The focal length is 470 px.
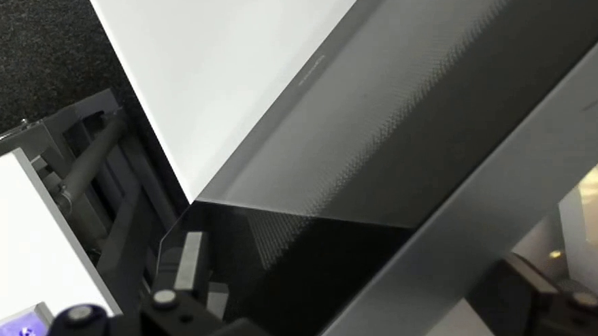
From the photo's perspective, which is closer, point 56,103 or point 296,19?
point 296,19

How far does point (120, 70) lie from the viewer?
3.948ft

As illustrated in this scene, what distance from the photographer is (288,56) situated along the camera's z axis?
1.212ft

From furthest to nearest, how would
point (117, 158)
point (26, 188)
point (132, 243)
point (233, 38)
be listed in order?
point (117, 158) → point (132, 243) → point (26, 188) → point (233, 38)

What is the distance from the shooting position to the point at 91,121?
1.144 m

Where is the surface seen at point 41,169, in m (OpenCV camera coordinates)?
(-0.314, 0.001, 0.536)

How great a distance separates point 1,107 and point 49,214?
841 mm

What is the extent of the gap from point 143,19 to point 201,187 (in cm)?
13.8

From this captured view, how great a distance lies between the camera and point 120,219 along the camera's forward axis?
3.352 feet

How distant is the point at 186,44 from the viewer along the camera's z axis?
352mm

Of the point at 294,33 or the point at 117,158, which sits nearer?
the point at 294,33

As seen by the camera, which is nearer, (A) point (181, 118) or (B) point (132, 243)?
(A) point (181, 118)

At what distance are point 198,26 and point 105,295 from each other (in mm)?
377

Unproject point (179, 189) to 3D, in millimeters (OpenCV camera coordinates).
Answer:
(-342, 61, 1298)

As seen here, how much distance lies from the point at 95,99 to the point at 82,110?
43mm

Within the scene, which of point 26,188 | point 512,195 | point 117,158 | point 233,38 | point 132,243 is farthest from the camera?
point 117,158

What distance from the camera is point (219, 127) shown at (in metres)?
0.373

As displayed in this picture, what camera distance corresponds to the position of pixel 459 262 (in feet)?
0.486

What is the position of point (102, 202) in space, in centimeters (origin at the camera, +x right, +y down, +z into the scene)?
(-50.5, 8.8, 114.4)

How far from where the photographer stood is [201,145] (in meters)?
0.375

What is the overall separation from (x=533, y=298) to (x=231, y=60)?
0.284 meters

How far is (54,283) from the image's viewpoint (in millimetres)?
530

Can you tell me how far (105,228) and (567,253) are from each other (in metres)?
0.845
